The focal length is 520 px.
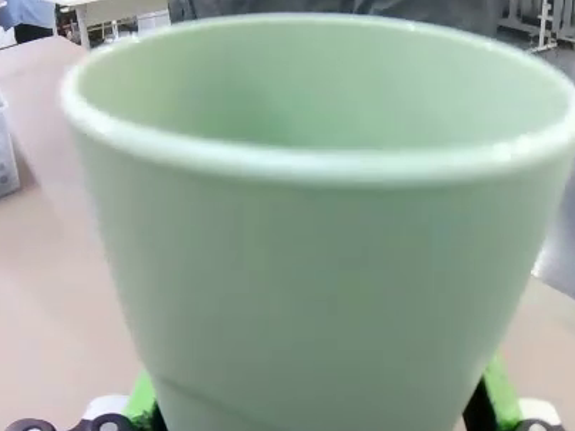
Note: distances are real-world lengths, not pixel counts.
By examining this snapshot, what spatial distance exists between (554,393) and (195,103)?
0.198 meters

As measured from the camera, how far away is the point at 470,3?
0.352 metres

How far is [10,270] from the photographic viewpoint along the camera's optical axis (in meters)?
0.301

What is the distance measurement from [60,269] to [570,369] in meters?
0.292

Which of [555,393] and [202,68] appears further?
[555,393]

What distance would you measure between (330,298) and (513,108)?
0.059 meters

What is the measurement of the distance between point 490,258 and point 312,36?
0.075 metres

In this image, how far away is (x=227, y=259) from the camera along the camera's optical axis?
0.212 ft

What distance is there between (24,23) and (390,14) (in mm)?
1965

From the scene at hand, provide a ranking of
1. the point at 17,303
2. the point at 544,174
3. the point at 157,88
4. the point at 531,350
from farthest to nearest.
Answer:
the point at 17,303 → the point at 531,350 → the point at 157,88 → the point at 544,174

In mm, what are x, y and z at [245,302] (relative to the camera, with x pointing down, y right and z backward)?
(12, -6, -68)

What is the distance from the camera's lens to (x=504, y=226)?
64mm

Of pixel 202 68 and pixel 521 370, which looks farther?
pixel 521 370

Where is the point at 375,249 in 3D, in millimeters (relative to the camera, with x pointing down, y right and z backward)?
(4, 11, -61)

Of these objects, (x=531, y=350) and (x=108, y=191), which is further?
(x=531, y=350)

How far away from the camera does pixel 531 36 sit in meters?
4.543

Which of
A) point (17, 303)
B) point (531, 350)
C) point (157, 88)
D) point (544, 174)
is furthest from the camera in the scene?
point (17, 303)

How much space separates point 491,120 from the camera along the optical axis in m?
0.102

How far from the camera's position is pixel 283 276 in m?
0.064

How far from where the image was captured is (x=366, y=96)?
12.2 centimetres

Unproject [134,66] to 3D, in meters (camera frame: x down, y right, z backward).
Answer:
(-0.031, -0.032, -0.102)

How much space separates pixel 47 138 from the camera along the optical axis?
48.4 centimetres

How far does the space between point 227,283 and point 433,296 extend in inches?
1.09
